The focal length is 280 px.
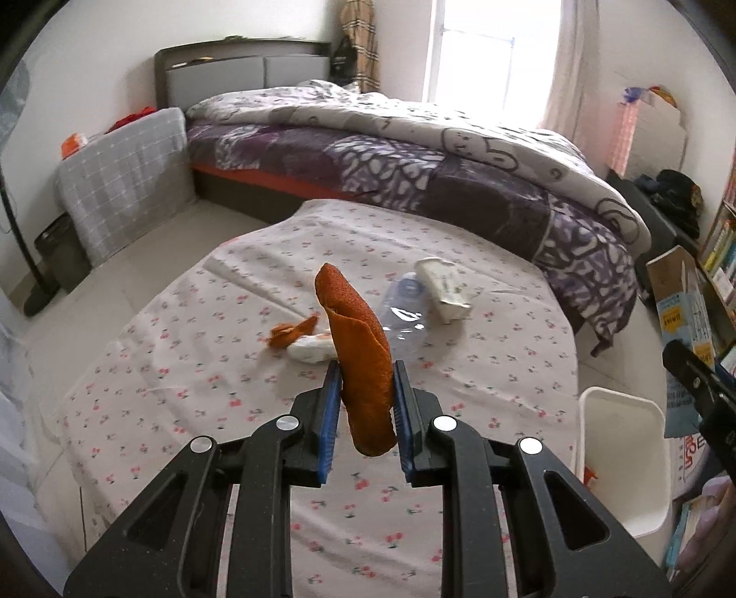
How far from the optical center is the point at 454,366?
1.043 ft

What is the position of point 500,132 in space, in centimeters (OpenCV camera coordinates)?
(58.7, -74.3, 99.6)

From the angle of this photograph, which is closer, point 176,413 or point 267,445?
point 267,445

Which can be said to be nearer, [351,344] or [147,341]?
[351,344]

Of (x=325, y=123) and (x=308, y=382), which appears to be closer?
(x=308, y=382)

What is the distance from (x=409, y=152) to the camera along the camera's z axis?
64.2cm

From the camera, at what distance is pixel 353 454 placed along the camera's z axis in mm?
242

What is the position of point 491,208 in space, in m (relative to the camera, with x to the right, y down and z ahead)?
(0.254, -0.189, 0.523)

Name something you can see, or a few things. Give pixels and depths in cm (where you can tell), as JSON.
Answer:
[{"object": "small orange peel", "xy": [290, 334], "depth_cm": 32.0}, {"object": "grey checked cushion", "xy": [124, 180]}, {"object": "purple quilt", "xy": [414, 152], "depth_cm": 63.7}, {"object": "dark bin", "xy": [60, 244]}, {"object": "crumpled tissue", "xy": [311, 352], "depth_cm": 30.0}, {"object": "white box", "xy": [444, 288], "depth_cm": 34.8}]

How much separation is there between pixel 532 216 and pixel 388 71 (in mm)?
2614

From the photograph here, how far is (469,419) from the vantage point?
271 millimetres

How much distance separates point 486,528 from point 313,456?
0.159 feet

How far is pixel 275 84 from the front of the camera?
1488mm

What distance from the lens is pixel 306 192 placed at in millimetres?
758

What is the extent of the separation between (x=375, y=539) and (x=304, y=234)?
18.16 inches

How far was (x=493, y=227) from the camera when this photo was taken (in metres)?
0.535

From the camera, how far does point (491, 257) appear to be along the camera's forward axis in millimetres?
475

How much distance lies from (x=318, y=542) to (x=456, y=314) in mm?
300
